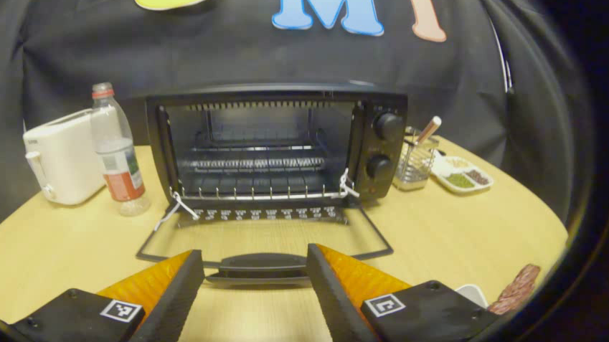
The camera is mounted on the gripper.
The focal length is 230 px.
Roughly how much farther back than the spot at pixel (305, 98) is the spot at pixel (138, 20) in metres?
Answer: 0.110 m.
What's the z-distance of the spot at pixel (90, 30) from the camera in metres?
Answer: 0.320 m.
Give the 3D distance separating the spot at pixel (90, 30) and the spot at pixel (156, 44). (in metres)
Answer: 0.261 m.
